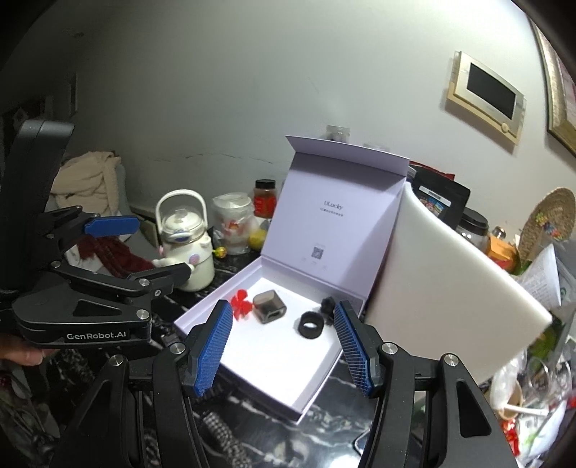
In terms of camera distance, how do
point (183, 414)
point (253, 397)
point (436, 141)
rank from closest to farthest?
point (183, 414) → point (253, 397) → point (436, 141)

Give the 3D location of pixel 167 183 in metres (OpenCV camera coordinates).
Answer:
(-0.501, -0.268, 0.836)

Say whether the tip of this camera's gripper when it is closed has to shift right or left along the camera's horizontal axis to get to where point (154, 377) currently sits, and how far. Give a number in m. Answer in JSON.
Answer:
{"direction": "left", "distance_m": 0.046}

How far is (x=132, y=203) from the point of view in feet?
3.402

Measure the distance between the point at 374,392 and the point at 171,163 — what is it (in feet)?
3.114

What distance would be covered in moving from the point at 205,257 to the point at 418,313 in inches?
14.07

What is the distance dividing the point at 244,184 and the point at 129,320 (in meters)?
0.647

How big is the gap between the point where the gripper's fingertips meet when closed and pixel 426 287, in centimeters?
18.8

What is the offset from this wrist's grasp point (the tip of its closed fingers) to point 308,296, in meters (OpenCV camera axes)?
(0.047, 0.061, 0.292)

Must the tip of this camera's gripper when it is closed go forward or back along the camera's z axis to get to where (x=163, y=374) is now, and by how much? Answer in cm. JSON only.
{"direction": "back", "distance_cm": 7.0}

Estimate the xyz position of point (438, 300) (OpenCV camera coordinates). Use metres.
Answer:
(0.172, 0.060, 0.197)

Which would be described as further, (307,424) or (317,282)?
(317,282)

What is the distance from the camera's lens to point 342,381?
282mm

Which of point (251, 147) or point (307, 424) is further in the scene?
point (251, 147)

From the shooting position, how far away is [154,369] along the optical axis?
0.061 meters

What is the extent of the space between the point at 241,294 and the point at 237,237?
0.188m

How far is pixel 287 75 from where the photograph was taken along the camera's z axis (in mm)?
469

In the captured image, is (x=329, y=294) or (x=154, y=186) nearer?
(x=329, y=294)

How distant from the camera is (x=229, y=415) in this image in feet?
0.749

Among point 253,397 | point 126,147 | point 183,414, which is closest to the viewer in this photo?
point 183,414

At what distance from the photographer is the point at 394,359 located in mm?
68

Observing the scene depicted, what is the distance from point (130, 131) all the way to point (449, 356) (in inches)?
49.30

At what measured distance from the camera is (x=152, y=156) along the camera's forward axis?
31.60 inches

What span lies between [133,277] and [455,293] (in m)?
0.276

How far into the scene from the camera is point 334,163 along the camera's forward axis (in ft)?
1.279

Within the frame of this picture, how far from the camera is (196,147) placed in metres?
0.696

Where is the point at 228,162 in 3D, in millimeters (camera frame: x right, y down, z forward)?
(-181, -272, 674)
